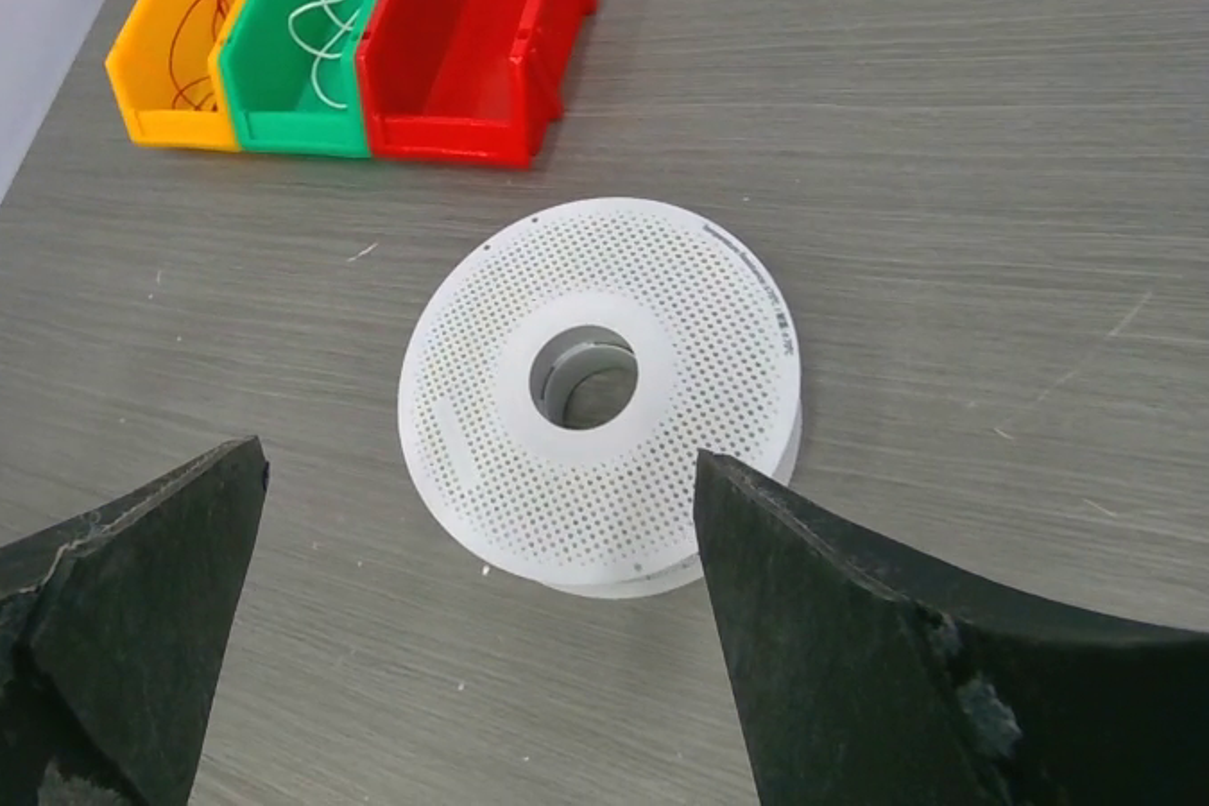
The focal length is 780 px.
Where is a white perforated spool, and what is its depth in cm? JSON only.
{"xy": [561, 500], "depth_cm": 35.9}
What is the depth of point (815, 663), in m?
0.095
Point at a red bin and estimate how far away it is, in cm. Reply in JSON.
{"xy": [466, 43], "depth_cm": 57.5}
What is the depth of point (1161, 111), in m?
0.389
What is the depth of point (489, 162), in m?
0.499
